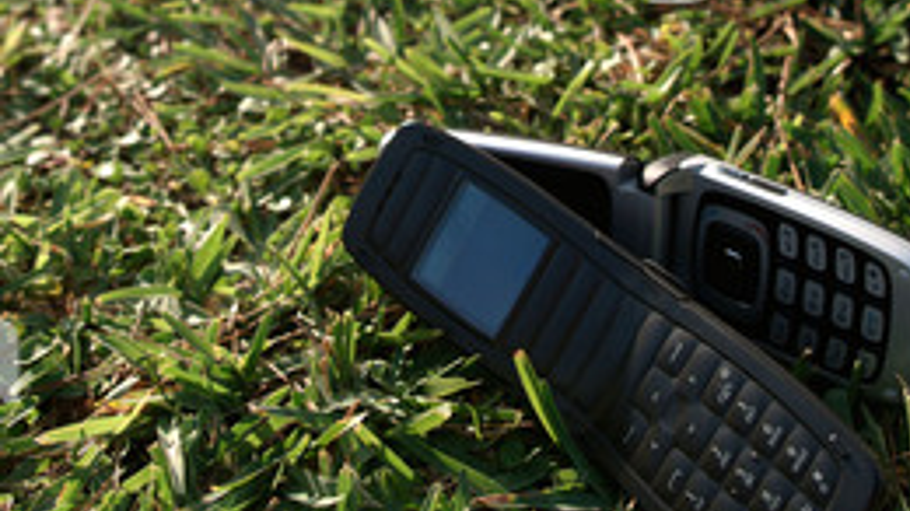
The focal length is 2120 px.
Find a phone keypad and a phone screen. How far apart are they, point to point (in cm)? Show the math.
Phone keypad: pixel (726, 456), depth ≈ 51.5 cm
Phone screen: pixel (481, 257), depth ≈ 55.4 cm
Difference across the image ≈ 7.4 cm
Depth difference = 55.4 - 51.5 = 3.9 cm
Distance = √(difference across the image² + depth difference²) = √(7.4² + 3.9²) = 8.4 cm
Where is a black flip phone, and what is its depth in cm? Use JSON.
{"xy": [628, 369], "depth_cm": 53.4}
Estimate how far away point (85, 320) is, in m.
0.594
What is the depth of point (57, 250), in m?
0.614
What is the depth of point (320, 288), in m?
0.597
